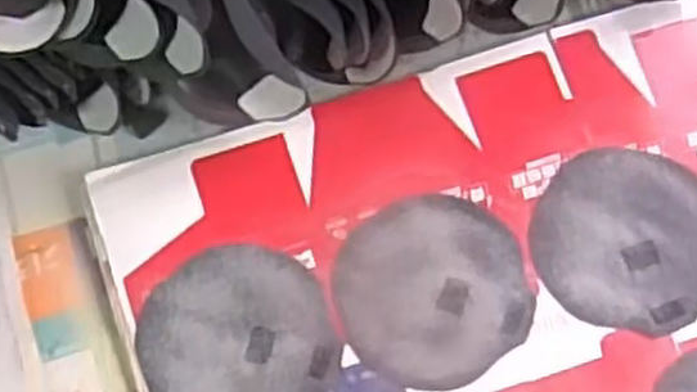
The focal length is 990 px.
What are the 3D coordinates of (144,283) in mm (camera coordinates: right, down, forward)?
(-157, 68, 761)

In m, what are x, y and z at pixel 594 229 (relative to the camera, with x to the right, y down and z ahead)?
(0.195, 0.027, 0.784)

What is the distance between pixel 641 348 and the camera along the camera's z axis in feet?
2.463

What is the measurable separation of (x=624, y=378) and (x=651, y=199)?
14.9 cm

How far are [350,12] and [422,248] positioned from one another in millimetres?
190

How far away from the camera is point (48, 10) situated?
0.685m

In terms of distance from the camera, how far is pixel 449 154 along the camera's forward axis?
0.803 metres

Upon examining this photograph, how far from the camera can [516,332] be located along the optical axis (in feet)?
2.475

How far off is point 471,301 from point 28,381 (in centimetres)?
34.4

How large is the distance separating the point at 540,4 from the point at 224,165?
29.4 cm

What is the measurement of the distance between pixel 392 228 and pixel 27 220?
0.964ft

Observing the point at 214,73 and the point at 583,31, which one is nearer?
the point at 214,73

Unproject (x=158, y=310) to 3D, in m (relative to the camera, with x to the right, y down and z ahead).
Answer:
(-0.145, 0.088, 0.753)

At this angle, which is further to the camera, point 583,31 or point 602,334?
point 583,31

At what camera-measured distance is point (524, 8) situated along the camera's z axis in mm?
843

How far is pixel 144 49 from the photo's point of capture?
723 millimetres

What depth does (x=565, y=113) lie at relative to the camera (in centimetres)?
81.7

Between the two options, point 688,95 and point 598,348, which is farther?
point 688,95

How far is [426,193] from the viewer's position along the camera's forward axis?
0.791m

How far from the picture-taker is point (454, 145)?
80.6 centimetres

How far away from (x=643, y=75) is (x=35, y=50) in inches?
19.08
